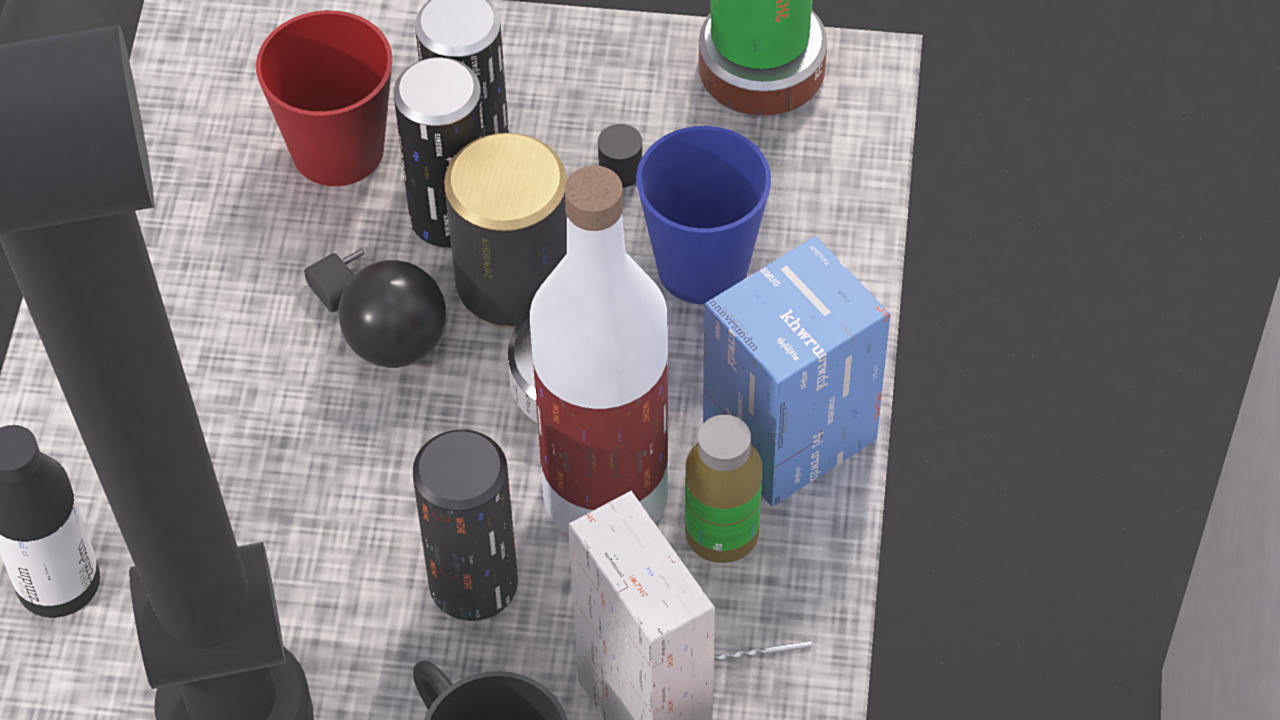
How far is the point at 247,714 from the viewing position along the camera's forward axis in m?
1.587

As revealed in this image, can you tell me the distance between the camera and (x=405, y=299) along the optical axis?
1.734 m

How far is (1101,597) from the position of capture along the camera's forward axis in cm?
268.6

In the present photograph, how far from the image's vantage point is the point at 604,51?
1925mm

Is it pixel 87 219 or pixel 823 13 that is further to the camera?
pixel 823 13

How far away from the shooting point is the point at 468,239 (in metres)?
1.731

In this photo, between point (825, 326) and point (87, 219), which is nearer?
point (87, 219)

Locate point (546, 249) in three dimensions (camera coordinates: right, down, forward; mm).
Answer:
(-57, -67, 1741)

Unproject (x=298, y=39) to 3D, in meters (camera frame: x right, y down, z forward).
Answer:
(-0.220, -0.206, 1.837)

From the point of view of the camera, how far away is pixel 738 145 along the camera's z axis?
1768 mm

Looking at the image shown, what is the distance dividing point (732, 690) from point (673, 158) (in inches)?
13.49

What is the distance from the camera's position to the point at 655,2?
310.6cm

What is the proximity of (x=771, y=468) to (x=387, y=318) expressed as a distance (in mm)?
251

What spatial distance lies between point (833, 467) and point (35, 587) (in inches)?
18.90

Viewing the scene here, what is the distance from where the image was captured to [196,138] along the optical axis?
1887 millimetres

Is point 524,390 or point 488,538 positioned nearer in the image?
point 488,538

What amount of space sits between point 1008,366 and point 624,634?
1.382m
